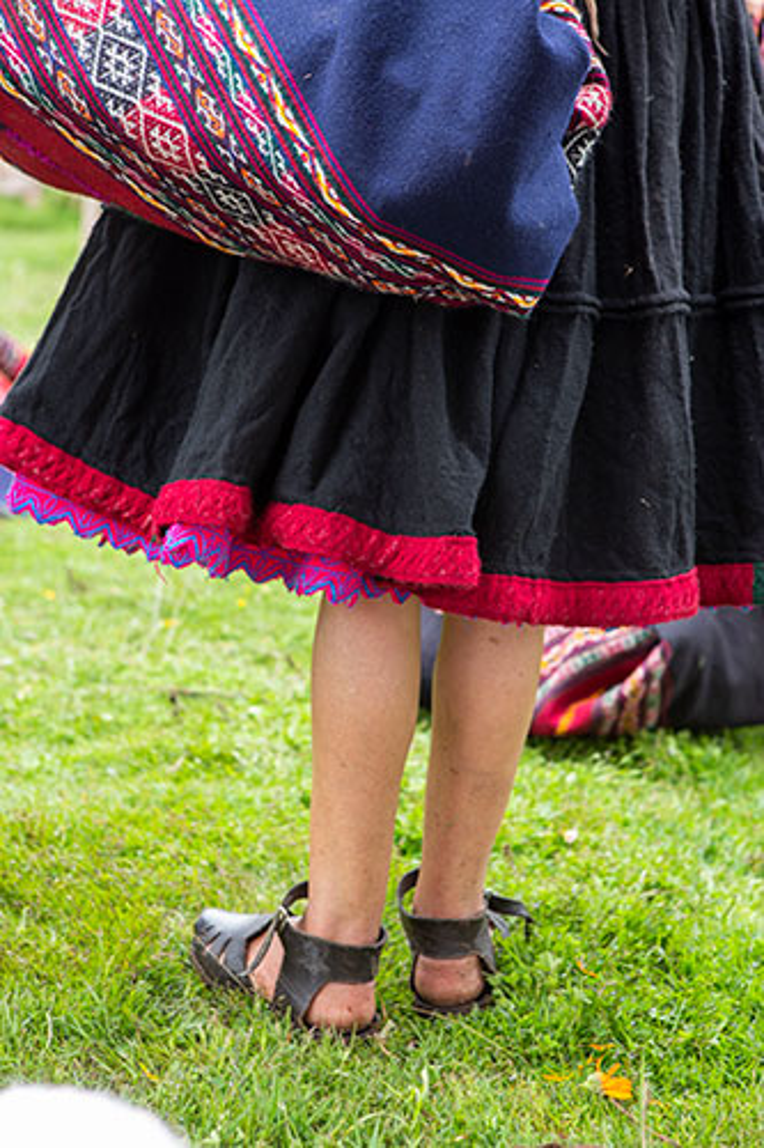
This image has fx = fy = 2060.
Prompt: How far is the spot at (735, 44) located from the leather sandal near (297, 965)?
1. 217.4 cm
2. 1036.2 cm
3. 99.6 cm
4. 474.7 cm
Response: 3

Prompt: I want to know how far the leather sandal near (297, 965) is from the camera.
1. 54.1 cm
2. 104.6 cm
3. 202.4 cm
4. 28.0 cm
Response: 3

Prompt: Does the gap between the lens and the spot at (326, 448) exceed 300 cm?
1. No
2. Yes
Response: 1

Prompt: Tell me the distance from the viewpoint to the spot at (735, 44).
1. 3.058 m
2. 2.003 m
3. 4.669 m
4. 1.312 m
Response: 2

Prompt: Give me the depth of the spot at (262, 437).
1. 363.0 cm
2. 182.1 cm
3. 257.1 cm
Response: 2

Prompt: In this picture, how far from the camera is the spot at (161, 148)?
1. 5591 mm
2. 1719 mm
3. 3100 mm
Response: 2

